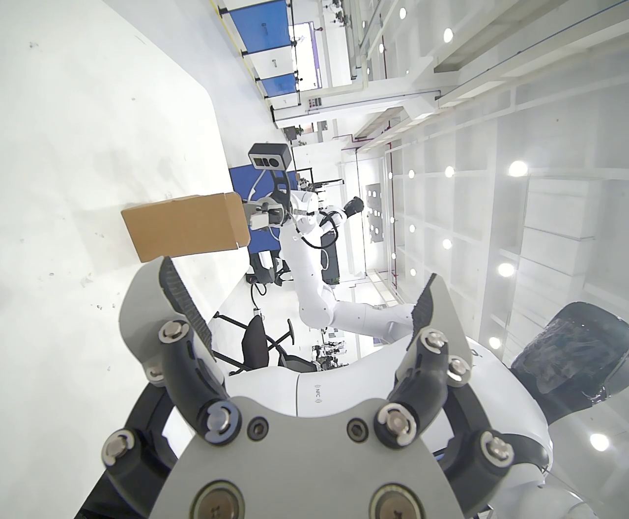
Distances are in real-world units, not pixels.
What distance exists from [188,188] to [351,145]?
716.7 centimetres

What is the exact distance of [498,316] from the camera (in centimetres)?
520.9

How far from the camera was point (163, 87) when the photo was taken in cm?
47.1

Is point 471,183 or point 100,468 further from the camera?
point 471,183

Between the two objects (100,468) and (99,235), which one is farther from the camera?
(99,235)

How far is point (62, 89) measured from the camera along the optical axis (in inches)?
9.82

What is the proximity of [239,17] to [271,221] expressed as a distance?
5.038 metres

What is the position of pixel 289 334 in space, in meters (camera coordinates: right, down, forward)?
(-0.148, 0.595, 2.037)

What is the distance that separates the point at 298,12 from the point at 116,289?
24.295 ft

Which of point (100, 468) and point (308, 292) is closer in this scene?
point (100, 468)

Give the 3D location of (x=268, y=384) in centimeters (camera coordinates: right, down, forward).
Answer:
(-7.7, 23.9, 47.3)

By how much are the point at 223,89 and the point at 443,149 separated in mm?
4862

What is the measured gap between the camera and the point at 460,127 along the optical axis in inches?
184.72

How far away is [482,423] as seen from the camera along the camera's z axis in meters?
0.066

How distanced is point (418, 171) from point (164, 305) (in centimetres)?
737.6

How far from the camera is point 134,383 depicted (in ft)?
0.999

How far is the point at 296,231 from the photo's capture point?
0.530 m

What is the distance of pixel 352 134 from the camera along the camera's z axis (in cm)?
669.4

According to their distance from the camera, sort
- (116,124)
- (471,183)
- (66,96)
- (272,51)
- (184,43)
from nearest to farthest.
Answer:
1. (66,96)
2. (116,124)
3. (184,43)
4. (272,51)
5. (471,183)

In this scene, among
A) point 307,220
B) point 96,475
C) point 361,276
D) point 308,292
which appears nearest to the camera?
point 96,475

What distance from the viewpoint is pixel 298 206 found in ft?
1.642

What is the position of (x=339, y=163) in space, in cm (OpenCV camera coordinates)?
(95.8, -293.3, 667.3)

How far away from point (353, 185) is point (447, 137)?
2510mm
